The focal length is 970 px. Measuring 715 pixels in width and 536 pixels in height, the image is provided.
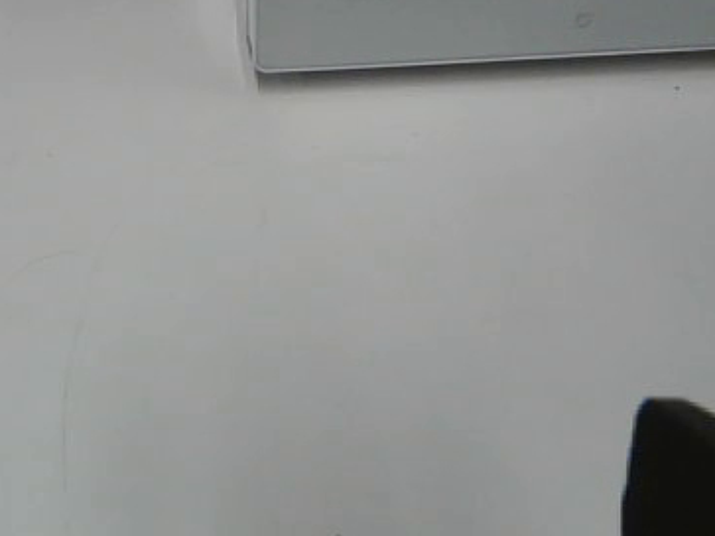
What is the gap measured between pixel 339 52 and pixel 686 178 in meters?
0.192

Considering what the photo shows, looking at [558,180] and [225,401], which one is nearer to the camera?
[225,401]

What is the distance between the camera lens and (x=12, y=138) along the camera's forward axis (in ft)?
1.681

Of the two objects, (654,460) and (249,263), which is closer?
(654,460)

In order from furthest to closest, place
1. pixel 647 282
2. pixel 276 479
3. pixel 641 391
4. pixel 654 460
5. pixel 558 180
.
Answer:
pixel 558 180 > pixel 647 282 > pixel 641 391 > pixel 276 479 > pixel 654 460

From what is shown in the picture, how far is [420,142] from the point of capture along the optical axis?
1.744 feet

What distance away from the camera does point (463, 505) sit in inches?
15.76

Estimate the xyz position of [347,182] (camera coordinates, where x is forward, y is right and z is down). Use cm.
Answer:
(50.9, -0.5, -4.5)

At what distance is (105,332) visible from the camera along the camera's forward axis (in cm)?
43.8

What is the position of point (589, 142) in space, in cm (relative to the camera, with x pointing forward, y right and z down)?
(54.0, 12.3, -6.7)

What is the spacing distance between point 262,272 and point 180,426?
0.092 m

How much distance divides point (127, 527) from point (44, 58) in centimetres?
30.1

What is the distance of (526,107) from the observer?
21.86 inches

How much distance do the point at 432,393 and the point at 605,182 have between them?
163mm

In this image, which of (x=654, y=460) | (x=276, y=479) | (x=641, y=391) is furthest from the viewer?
(x=641, y=391)

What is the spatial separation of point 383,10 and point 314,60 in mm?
47

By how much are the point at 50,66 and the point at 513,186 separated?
0.891 ft

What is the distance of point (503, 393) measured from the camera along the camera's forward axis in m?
0.436

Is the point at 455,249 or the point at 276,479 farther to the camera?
the point at 455,249

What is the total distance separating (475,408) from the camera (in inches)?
16.90

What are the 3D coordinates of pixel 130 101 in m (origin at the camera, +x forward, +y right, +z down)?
(0.537, -0.127, -0.094)

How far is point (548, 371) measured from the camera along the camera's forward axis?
17.52 inches

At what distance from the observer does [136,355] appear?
43.2cm
